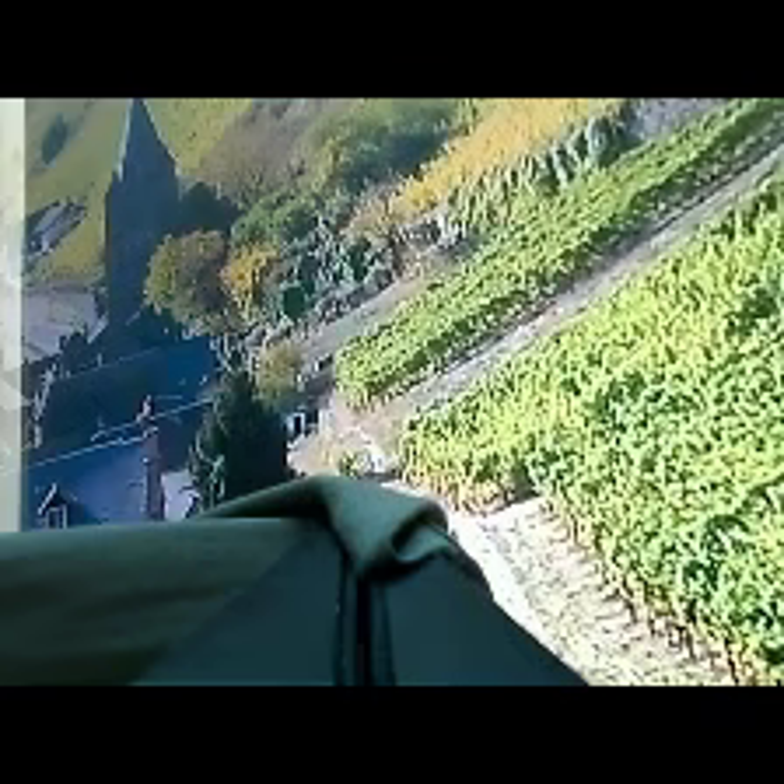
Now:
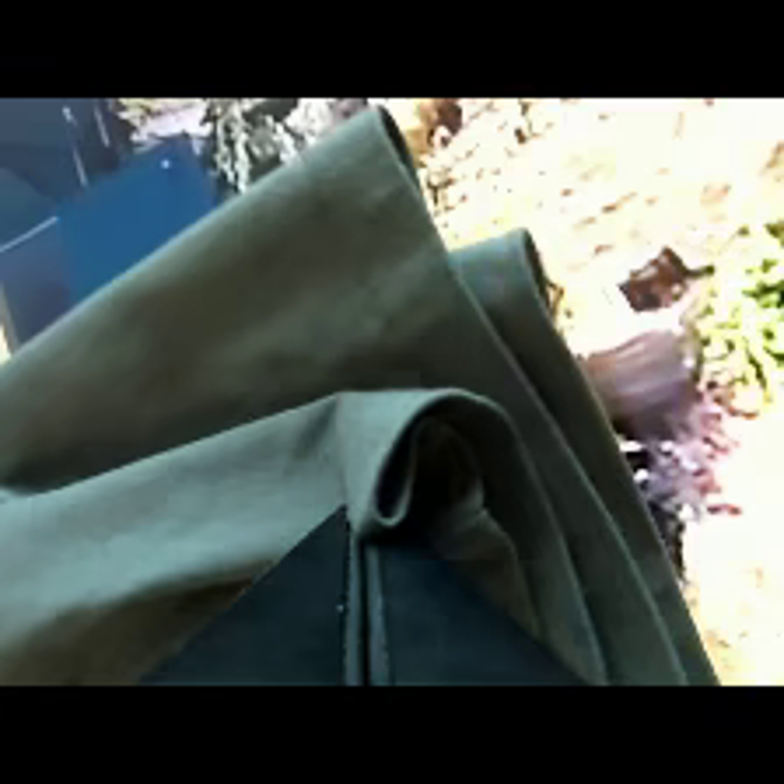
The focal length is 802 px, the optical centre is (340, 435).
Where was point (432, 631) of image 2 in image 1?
on the gripper
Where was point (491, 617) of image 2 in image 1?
on the gripper
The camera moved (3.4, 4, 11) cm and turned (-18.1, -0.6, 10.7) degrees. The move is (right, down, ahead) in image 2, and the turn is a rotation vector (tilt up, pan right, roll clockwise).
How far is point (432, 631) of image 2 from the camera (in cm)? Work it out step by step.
In image 1: it moves with the camera, so can't triangulate
Depth ≈ 11.0 cm
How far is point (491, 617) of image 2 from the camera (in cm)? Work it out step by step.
In image 1: it moves with the camera, so can't triangulate
Depth ≈ 11.5 cm
